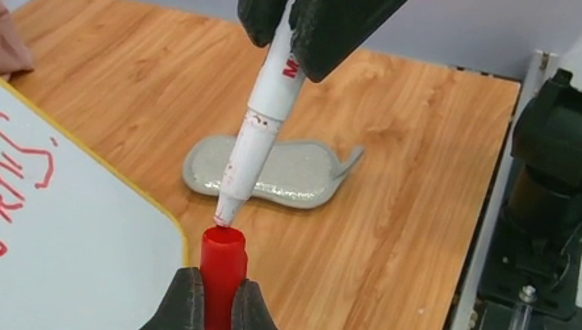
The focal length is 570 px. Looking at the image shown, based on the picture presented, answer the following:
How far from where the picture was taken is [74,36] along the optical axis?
78.2cm

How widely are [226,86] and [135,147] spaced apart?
5.84 inches

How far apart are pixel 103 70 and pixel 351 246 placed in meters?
0.409

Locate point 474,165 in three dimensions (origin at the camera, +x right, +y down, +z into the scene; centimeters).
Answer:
(18.2, 0.2, 59.6)

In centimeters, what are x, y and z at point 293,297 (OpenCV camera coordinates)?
(0.1, 10.9, 46.1)

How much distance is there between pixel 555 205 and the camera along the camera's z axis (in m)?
0.471

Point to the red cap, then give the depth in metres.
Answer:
(222, 272), 0.133 metres

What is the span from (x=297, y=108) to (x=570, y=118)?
0.302 metres

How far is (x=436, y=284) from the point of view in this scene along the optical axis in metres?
0.477

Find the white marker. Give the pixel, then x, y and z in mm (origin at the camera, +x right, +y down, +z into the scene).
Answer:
[263, 116], at (-6, -11, 128)

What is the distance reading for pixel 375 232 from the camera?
1.706 feet

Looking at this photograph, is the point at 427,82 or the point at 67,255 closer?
the point at 67,255

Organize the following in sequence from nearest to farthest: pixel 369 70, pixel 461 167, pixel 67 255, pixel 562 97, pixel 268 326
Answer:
pixel 268 326, pixel 67 255, pixel 562 97, pixel 461 167, pixel 369 70

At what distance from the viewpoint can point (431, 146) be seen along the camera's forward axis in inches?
24.14

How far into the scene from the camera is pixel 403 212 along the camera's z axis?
539mm

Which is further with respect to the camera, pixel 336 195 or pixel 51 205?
pixel 336 195

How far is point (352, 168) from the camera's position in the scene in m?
0.582

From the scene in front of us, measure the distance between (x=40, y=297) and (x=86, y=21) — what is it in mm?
604

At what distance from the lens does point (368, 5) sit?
4.76 inches
